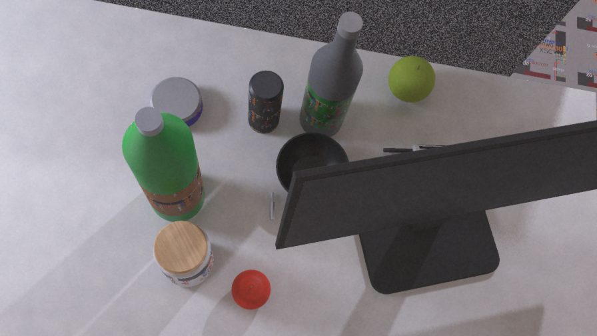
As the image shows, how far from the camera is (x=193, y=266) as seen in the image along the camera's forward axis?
0.794 m

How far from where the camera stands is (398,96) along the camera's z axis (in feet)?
3.301

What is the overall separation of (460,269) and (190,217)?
1.448ft

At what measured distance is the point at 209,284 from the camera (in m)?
0.909

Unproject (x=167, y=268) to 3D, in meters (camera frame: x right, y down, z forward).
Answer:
(-0.177, 0.136, 0.790)

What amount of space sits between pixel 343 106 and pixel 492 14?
62.8 cm

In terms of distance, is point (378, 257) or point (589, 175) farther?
point (378, 257)

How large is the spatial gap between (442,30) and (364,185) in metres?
0.954

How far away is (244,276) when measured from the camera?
86.8 cm

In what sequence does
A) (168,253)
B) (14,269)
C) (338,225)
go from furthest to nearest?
1. (14,269)
2. (168,253)
3. (338,225)

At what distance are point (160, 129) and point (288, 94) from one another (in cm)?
39.7

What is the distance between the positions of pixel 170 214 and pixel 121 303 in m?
0.154

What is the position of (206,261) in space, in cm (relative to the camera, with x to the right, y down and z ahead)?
(-12.9, 13.0, 81.6)

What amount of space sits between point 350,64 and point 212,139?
300 millimetres

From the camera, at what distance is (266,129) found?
975mm

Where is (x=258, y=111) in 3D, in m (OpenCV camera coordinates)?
(-0.062, -0.089, 0.910)

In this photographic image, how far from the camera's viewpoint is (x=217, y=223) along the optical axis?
94.1 centimetres

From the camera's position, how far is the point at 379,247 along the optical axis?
0.941 metres

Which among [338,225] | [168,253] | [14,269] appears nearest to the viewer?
[338,225]

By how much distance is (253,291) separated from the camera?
858mm

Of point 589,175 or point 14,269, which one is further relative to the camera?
point 14,269

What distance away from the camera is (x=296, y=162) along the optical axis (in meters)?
0.982
